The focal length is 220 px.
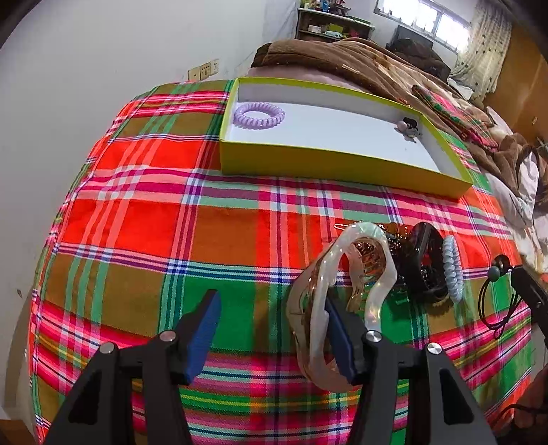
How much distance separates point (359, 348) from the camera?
6.8 cm

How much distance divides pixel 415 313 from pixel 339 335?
3.44 inches

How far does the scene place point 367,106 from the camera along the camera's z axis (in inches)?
10.16

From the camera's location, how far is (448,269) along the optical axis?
11.7cm

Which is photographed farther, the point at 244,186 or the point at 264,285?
the point at 244,186

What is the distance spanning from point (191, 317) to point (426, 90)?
2.936ft

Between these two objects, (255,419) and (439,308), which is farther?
(439,308)

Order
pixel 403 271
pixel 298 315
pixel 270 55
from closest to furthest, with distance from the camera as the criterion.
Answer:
pixel 298 315 → pixel 403 271 → pixel 270 55

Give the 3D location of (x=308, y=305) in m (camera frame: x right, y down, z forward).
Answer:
(0.017, 0.039, 0.097)

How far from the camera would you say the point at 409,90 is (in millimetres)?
568

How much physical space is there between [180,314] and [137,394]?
6.2cm

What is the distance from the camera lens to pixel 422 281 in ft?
0.368

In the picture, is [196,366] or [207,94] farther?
[207,94]

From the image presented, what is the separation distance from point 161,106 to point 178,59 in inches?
33.77

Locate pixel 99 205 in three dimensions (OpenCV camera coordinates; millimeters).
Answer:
(-144, -17, 140)

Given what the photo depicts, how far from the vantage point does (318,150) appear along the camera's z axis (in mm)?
153

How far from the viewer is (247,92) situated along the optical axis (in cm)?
24.3

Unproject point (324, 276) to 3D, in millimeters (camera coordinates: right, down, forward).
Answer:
(23, 25, 98)

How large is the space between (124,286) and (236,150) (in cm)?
12.1

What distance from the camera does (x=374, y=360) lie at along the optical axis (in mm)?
59

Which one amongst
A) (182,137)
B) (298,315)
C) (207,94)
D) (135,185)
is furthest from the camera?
(207,94)

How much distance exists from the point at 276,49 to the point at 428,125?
0.369m

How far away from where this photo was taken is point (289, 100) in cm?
25.5
